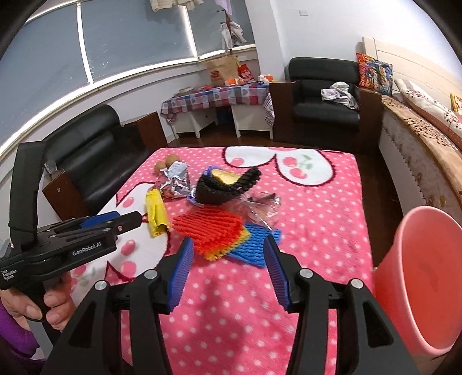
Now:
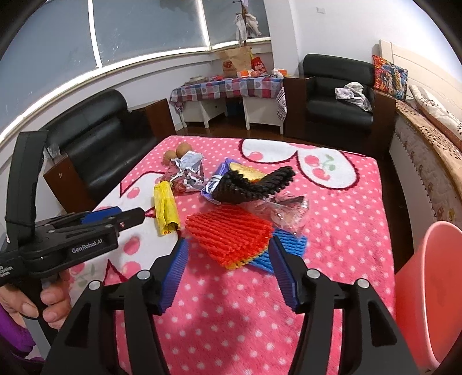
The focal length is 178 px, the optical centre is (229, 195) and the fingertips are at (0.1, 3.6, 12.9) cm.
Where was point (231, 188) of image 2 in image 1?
[205, 190]
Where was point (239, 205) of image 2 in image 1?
[220, 206]
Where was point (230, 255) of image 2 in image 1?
[206, 246]
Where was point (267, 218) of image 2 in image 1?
[244, 215]
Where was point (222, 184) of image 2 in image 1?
[198, 187]
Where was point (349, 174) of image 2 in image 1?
[326, 171]
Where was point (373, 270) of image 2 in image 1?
[348, 257]
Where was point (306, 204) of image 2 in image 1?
[278, 200]
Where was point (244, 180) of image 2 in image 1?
[215, 182]
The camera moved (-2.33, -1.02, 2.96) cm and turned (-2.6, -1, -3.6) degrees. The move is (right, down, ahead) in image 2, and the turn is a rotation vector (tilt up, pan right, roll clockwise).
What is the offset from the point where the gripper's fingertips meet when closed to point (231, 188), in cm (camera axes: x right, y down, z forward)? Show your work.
In image 1: (205, 190)
Lens distortion: small
Corrected for the turn = (205, 190) rotated by (2.6, 1, 3.6) degrees = (209, 181)
Parallax in x = 209 − 231 = -22 px
Pixels from centre = 209 − 229 = -20 px
Depth = (focal length × move right − pixels from centre × move ahead) / parallax = (178 × (-2.33) − (-20) × 2.96) / (-22) = (-414.74 − (-59.2)) / (-22) = -355.54 / (-22) = 16.2 cm
Right of the camera = (x − centre x) × depth / focal length = (231 − 229) × 16.2 / 178 = 0.2 cm
Down from the camera = (y − centre y) × depth / focal length = (188 − 195) × 16.2 / 178 = -0.6 cm
From the fingertips = (right, down, depth) − fingertips = (0.2, -0.6, 16.2) − (0.1, 3.6, 12.9) = (0.1, -4.2, 3.3) cm
If I closed now, would that point be between the fingertips? no
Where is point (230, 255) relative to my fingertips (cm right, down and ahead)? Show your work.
In image 1: (206, 246)
Lens distortion: small
Corrected for the turn = (206, 246) rotated by (2.6, 1, 3.6) degrees = (207, 236)
Parallax in x = 207 − 230 = -23 px
Pixels from centre = 207 − 229 = -22 px
Depth = (focal length × move right − pixels from centre × move ahead) / parallax = (178 × (-2.33) − (-22) × 2.96) / (-23) = (-414.74 − (-65.12)) / (-23) = -349.62 / (-23) = 15.2 cm
Right of the camera ≈ 0.0 cm
Down from the camera ≈ 5.3 cm
From the fingertips = (right, down, depth) − fingertips = (0.0, 5.3, 15.2) − (0.1, 3.6, 12.9) = (-0.1, 1.7, 2.3) cm
If I closed now, would that point be between the fingertips? no
